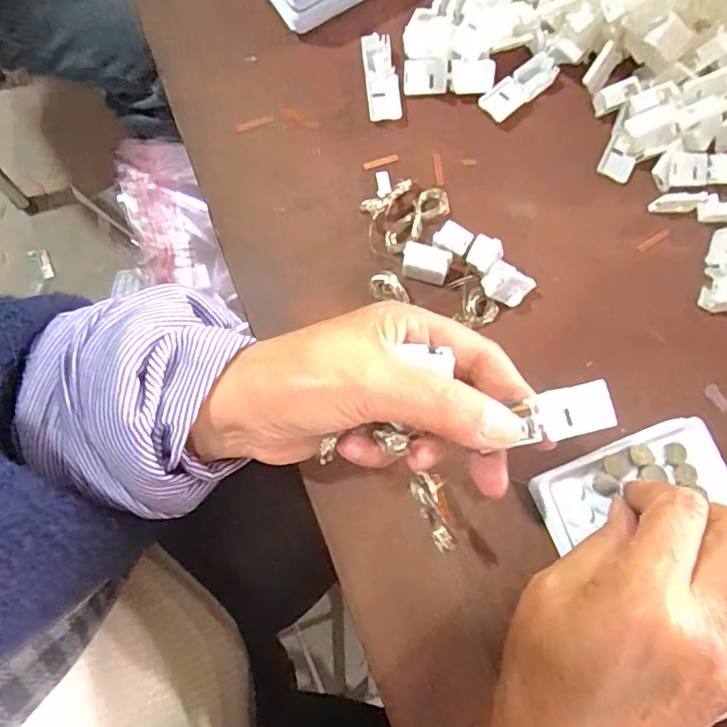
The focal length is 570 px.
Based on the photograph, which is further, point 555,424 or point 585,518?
point 585,518

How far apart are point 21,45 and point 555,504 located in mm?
683

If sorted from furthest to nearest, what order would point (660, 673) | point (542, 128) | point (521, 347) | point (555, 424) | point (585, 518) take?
point (542, 128) → point (521, 347) → point (585, 518) → point (555, 424) → point (660, 673)

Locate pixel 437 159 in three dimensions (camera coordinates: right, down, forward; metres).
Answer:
(0.047, -0.128, 0.359)

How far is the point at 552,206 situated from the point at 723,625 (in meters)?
0.250

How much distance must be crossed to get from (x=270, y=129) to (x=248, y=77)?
4.3 cm

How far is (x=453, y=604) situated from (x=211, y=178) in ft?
0.925

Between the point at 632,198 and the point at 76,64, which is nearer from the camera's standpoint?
the point at 632,198

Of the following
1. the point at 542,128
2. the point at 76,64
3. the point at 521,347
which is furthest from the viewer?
the point at 76,64

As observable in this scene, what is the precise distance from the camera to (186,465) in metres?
0.262

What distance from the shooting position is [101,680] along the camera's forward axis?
278mm

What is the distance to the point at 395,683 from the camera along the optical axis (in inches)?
11.45

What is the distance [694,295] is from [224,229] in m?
0.287

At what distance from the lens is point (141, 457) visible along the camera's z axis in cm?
24.6

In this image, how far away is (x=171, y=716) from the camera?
314 millimetres

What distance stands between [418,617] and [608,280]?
0.743 ft

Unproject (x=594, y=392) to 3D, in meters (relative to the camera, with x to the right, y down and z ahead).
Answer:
(0.095, 0.012, 0.235)

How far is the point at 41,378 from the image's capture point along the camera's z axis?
0.848ft

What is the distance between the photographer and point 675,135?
349mm

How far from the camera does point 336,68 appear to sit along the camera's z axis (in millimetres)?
368

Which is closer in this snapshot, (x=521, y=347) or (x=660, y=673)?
(x=660, y=673)

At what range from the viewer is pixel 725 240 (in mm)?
352

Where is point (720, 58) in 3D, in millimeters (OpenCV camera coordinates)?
(212, -181, 341)
